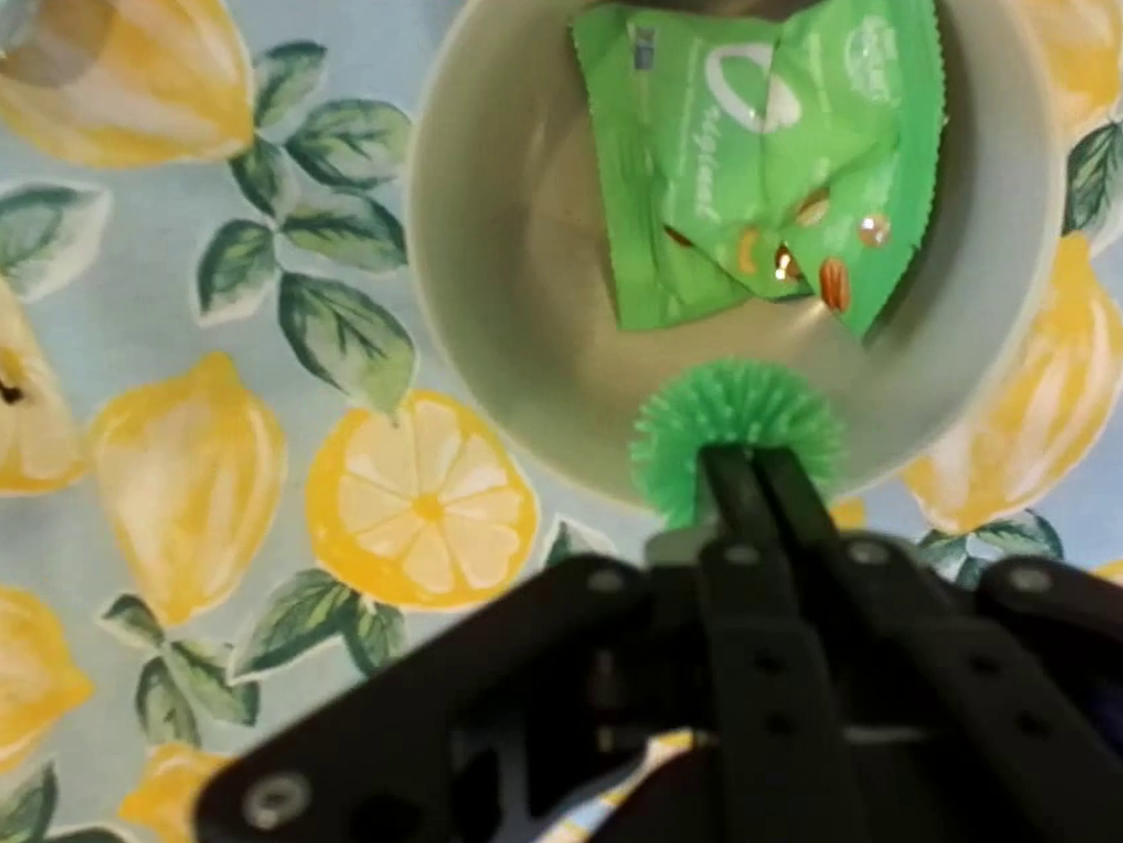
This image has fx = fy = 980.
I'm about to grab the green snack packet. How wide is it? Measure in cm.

8.3 cm

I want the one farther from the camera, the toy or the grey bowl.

the grey bowl

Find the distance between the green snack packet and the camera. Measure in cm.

23.6 cm

